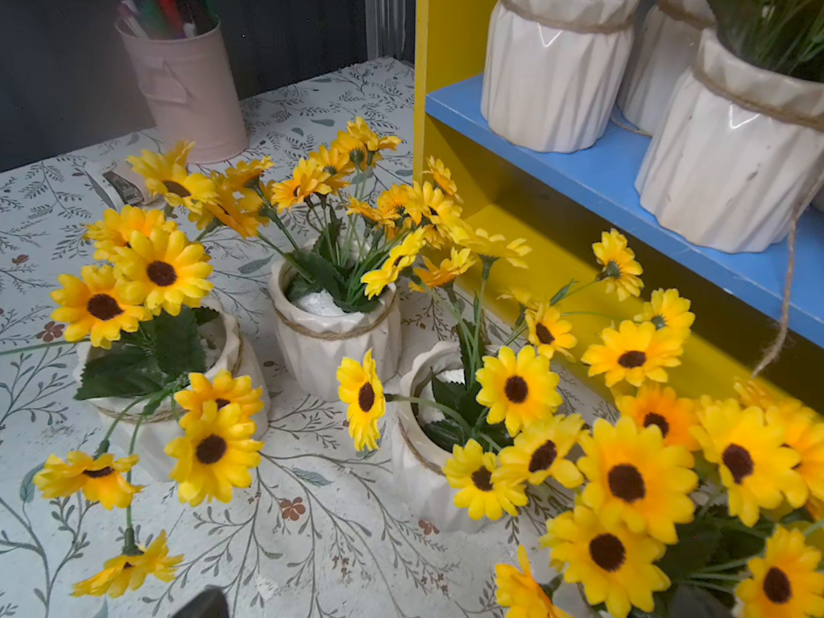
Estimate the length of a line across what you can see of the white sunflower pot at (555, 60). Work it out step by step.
True size ≈ 8.7 cm
Opposite edges: (487, 52), (622, 75)
Size in the image = √((622 − 487)² + (75 − 52)²) = 137 px
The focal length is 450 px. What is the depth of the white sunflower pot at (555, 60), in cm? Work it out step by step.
Depth = focal length × true size / size in the image = 450 × 8.7 / 137 = 28.6 cm
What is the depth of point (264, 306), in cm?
39.3
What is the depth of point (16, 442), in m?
0.300
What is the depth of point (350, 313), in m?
0.318
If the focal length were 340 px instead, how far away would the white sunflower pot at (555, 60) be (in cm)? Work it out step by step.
Depth = focal length × true size / size in the image = 340 × 8.7 / 137 = 21.6 cm
